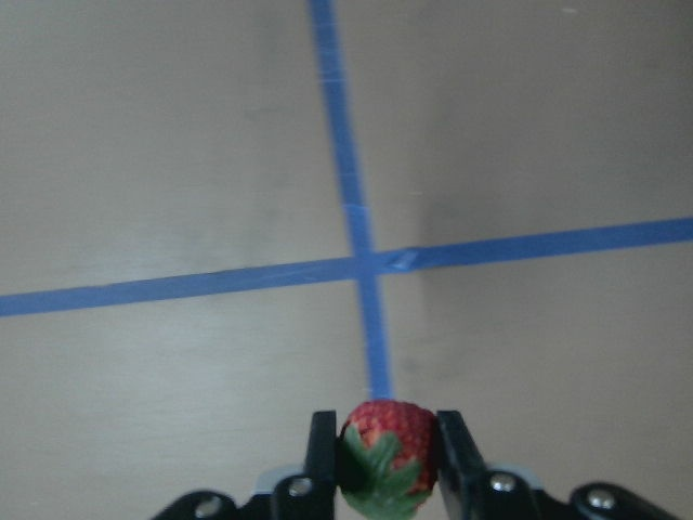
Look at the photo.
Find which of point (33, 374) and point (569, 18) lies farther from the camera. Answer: point (33, 374)
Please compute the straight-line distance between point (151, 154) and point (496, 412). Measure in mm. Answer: 188 millimeters
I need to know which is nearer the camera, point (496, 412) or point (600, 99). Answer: point (600, 99)
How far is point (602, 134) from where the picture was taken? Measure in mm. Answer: 193 millimeters
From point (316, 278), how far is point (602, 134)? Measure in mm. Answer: 128 millimeters
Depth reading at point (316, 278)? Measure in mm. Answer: 220 millimeters
